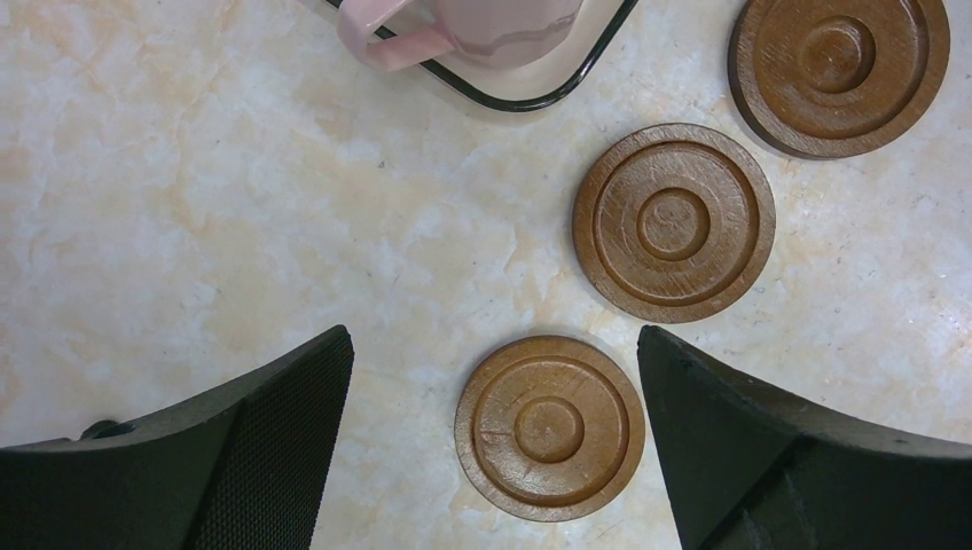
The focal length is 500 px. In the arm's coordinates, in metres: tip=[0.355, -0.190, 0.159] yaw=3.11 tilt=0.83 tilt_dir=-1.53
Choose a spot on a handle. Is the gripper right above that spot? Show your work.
Handle: at (399, 52)
Going straight down, the gripper lands at: (512, 298)
Error right in the image ≈ -0.049 m
Error up in the image ≈ 0.116 m
Image right, in the arm's axes = (cos(yaw), sin(yaw)) = (cos(3.11), sin(3.11)) = (-1.000, 0.032)
Image up, in the arm's axes = (-sin(yaw), cos(yaw)) = (-0.032, -1.000)
Move = error right · image right + error up · image up = -0.049 · (-1.000, 0.032) + 0.116 · (-0.032, -1.000) = (0.045, -0.118) m
New position = tip + move = (0.355, -0.190) + (0.045, -0.118) = (0.400, -0.308) m
Length of the move = √(0.045² + (-0.118)²) = 0.126 m
Lined up (within 0.02 m)? 0.126 ≥ 0.02, so no
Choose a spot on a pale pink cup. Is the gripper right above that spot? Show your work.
Pale pink cup: at (504, 33)
Going straight down, the gripper lands at: (512, 298)
Error right in the image ≈ -0.002 m
Error up in the image ≈ 0.119 m
Image right, in the arm's axes = (cos(yaw), sin(yaw)) = (cos(3.11), sin(3.11)) = (-1.000, 0.032)
Image up, in the arm's axes = (-sin(yaw), cos(yaw)) = (-0.032, -1.000)
Move = error right · image right + error up · image up = -0.002 · (-1.000, 0.032) + 0.119 · (-0.032, -1.000) = (-0.002, -0.119) m
New position = tip + move = (0.355, -0.190) + (-0.002, -0.119) = (0.353, -0.309) m
Length of the move = √((-0.002)² + (-0.119)²) = 0.119 m
Lined up (within 0.02 m)? 0.119 ≥ 0.02, so no
